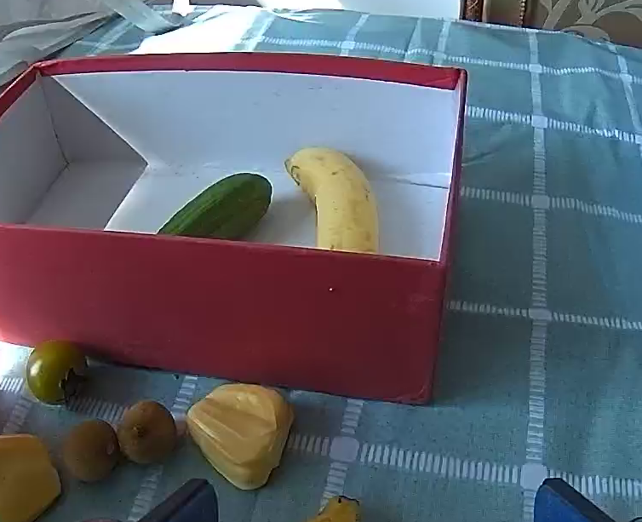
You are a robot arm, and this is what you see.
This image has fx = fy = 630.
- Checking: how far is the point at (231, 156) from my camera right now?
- about 44.9 centimeters
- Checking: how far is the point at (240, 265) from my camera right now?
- about 26.0 centimeters
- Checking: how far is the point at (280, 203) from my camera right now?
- about 42.1 centimeters
